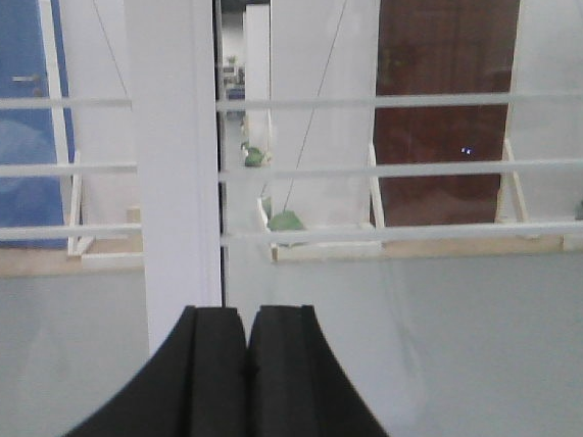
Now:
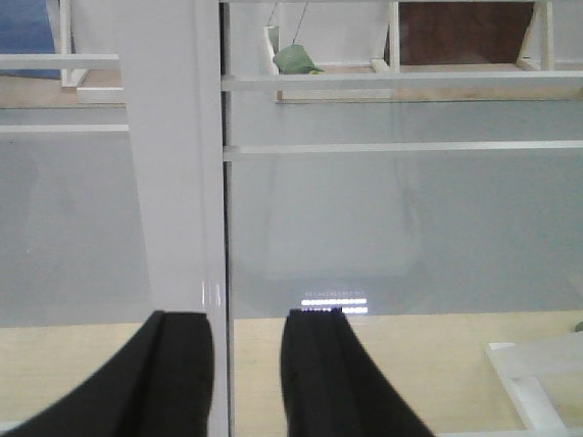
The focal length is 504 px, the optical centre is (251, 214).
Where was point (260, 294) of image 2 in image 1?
hidden
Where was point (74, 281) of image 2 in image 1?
[78, 372]
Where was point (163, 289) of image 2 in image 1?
hidden
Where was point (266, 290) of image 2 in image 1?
hidden
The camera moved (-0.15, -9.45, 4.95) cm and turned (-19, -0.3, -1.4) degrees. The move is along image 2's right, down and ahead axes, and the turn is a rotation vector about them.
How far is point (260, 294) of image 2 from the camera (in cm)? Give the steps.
Match in image 1: hidden, so can't triangulate
Depth by eye ≈ 53.6 cm
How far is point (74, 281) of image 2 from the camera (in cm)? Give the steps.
Match in image 1: (78, 372)
Lens distortion: small
Corrected for the turn = (78, 372) rotated by (19, 0.3, 1.4) degrees = (87, 196)
Shift in y = 196 - 281 = -85 px
Pixels from centre = 196 - 214 = -18 px
Depth = (focal length * move down - pixels from centre * move ahead) / shift = (504 * (-9.45) - (-18) * 4.95) / (-85) = (-4762.8 - (-89.1)) / (-85) = -4673.7 / (-85) = 55.0 cm
